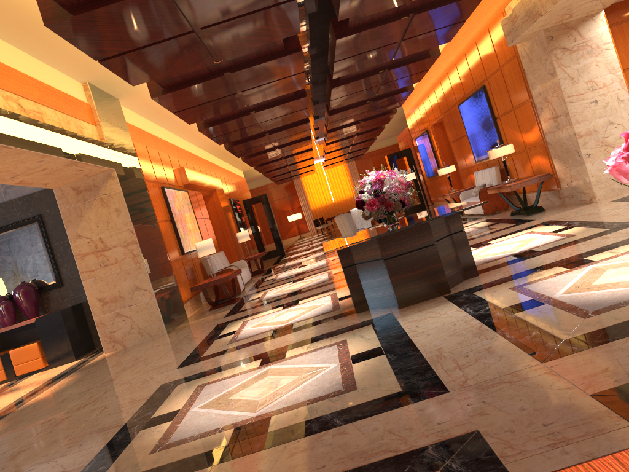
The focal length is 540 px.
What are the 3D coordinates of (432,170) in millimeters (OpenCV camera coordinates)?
(3856, -1431, 17844)

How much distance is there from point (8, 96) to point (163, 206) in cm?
479

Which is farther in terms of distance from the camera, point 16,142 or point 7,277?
point 7,277

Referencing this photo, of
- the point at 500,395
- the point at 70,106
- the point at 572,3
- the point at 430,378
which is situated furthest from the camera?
the point at 70,106

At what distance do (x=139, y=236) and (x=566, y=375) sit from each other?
7282mm

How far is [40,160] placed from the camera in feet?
21.7

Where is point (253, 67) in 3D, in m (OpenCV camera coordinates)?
(-0.83, -2.01, 7.46)

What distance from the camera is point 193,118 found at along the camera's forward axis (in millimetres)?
9223

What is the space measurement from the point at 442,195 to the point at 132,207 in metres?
8.08

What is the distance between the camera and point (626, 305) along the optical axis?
3335mm

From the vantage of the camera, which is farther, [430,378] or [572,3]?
[572,3]

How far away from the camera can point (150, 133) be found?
1172cm

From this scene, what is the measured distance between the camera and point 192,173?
45.3 ft

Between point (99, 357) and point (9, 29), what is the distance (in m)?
4.87

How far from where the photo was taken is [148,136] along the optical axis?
11.4 meters

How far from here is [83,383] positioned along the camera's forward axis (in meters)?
6.60

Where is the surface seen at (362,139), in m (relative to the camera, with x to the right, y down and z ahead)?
(1.81, -2.81, 20.42)

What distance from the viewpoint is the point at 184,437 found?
3.45 meters

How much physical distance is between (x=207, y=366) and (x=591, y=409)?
385 cm

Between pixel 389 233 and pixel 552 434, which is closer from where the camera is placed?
pixel 552 434

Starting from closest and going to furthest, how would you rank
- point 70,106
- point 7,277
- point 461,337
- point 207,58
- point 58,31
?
point 461,337 → point 58,31 → point 207,58 → point 70,106 → point 7,277

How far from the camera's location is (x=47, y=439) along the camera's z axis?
4468 millimetres

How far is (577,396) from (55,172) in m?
7.10
